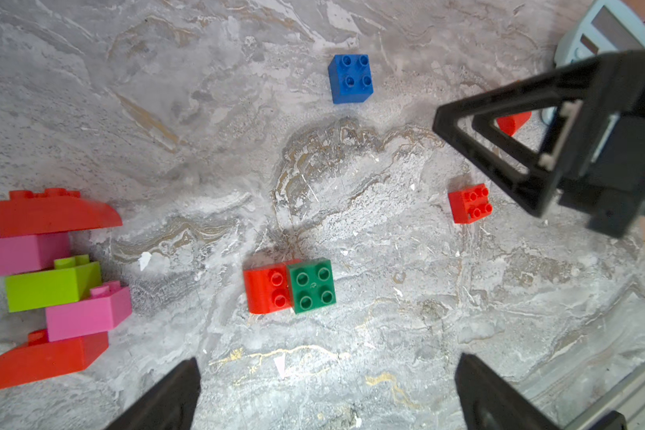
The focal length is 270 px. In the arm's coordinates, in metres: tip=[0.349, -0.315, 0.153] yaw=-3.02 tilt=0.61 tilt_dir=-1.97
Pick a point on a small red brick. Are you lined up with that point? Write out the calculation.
Small red brick: at (470, 202)
Where the gripper would land, going straight down: (279, 296)
Gap right in the picture ≈ 0.190 m
Gap up in the picture ≈ 0.072 m
Picture right, in the arm's axes = (cos(yaw), sin(yaw)) = (cos(-3.02), sin(-3.02)) = (-0.993, -0.121)
Picture up, in the arm's axes = (-sin(yaw), cos(yaw)) = (0.121, -0.993)
Move = gap right · picture right + gap up · picture up = 0.190 · (-0.993, -0.121) + 0.072 · (0.121, -0.993) = (-0.180, -0.094) m
Target = tip + move = (0.349, -0.315) + (-0.180, -0.094) = (0.169, -0.409) m
Distance to move = √((-0.180)² + (-0.094)²) = 0.203 m
Lined up (within 0.02 m)? 0.203 ≥ 0.02, so no
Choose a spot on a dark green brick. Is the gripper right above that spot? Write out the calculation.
Dark green brick: at (312, 284)
Where the gripper would land, going straight down: (279, 296)
Gap right in the picture ≈ 0.022 m
Gap up in the picture ≈ 0.009 m
Picture right, in the arm's axes = (cos(yaw), sin(yaw)) = (cos(-3.02), sin(-3.02)) = (-0.993, -0.121)
Picture up, in the arm's axes = (-sin(yaw), cos(yaw)) = (0.121, -0.993)
Move = gap right · picture right + gap up · picture up = 0.022 · (-0.993, -0.121) + 0.009 · (0.121, -0.993) = (-0.021, -0.012) m
Target = tip + move = (0.349, -0.315) + (-0.021, -0.012) = (0.328, -0.327) m
Distance to move = √((-0.021)² + (-0.012)²) = 0.024 m
Lined up (within 0.02 m)? 0.024 ≥ 0.02, so no
